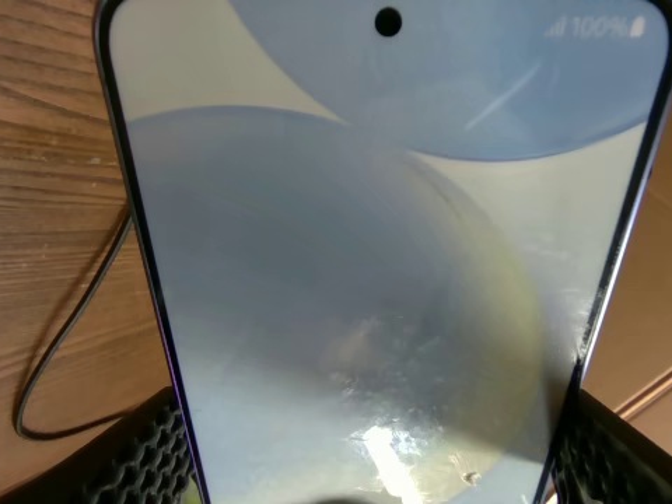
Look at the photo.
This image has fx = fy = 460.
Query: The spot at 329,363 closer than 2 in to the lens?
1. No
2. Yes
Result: 1. No
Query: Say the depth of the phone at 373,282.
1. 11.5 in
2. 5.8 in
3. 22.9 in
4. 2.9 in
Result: 4. 2.9 in
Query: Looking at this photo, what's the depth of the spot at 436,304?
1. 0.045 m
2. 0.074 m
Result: 2. 0.074 m
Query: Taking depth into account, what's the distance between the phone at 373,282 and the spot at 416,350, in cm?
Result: 1.6 cm
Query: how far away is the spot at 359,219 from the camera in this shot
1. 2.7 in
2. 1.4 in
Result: 1. 2.7 in
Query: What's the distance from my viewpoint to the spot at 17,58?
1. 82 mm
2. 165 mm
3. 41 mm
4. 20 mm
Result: 2. 165 mm
